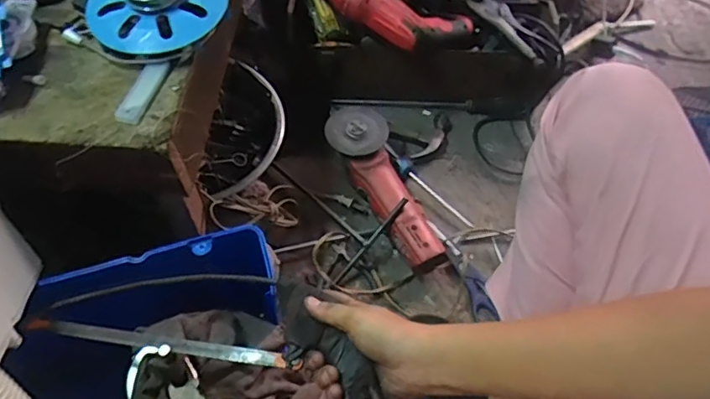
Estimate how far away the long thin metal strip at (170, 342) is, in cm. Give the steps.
Edge pixels: (46, 326), (286, 361)
Physical size ≈ 22.8 cm
Apparent size = √((286 - 46)² + (361 - 326)²) = 243 px
Focal length ≈ 550 px
Depth = focal length × physical size / apparent size = 550 × 22.8 / 243 = 51.6 cm
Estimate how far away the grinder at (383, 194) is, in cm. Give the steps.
Edge pixels: (342, 107), (435, 267)
Physical size ≈ 28.8 cm
Apparent size = √((435 - 342)² + (267 - 107)²) = 185 px
Depth = focal length × physical size / apparent size = 550 × 28.8 / 185 = 85.6 cm
